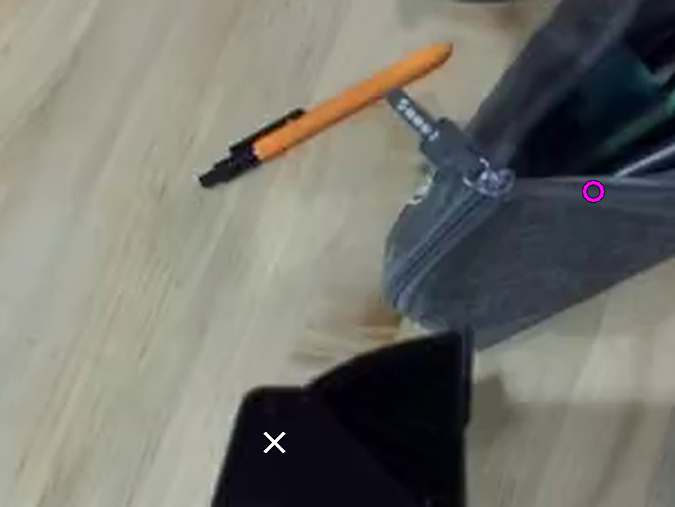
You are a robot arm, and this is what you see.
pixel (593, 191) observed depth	32.2 cm
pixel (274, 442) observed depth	13.3 cm
